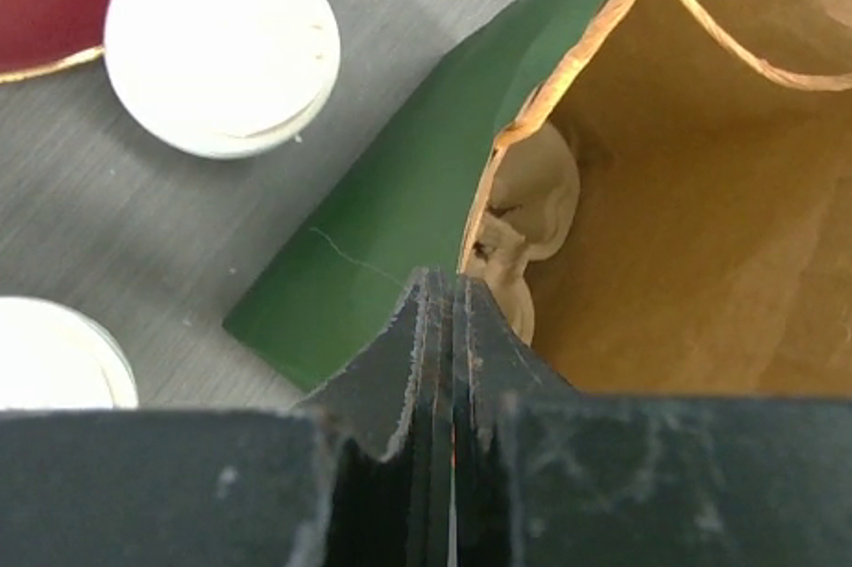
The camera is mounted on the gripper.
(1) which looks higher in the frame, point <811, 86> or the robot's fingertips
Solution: point <811, 86>
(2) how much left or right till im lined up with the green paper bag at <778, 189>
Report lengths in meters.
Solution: 0.129 m right
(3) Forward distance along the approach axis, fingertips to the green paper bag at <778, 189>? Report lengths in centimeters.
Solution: 10.4 cm
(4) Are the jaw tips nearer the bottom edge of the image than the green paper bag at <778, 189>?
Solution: yes
